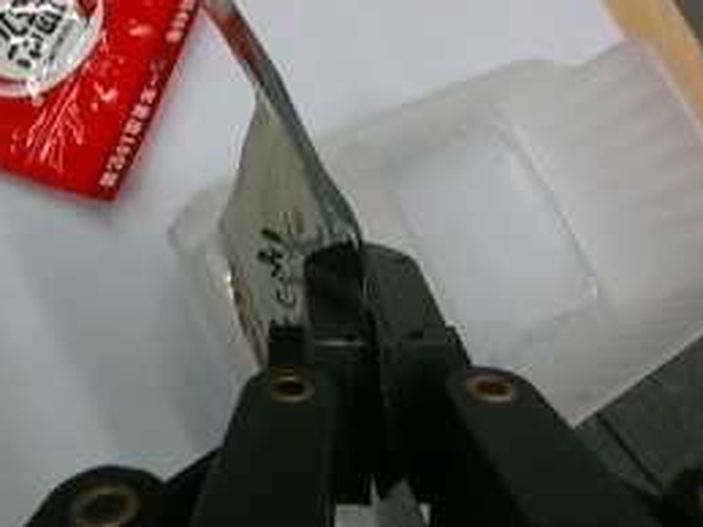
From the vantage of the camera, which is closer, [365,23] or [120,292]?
[120,292]

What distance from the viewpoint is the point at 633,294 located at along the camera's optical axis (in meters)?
0.334

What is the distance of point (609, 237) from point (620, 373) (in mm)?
115

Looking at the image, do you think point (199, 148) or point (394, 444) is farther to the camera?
point (199, 148)

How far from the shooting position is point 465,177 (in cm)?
33.7

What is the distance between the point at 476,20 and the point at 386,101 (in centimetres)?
8.9

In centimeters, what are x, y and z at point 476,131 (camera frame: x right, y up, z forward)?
(7.1, 7.6, 34.6)

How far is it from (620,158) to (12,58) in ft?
0.999

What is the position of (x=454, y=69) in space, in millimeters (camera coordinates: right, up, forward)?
(60, 115, 353)

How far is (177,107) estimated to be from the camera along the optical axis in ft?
0.953

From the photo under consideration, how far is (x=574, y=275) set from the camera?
1.132ft

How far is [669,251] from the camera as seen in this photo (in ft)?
1.029

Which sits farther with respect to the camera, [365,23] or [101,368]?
[365,23]

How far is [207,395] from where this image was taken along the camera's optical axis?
262 mm

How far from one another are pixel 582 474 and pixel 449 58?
1.086ft

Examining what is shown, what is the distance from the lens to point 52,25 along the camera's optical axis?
276mm

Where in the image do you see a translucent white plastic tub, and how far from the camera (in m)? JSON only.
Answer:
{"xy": [598, 186], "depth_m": 0.330}

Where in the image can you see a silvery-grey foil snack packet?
[272,175]

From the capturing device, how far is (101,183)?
10.11 inches
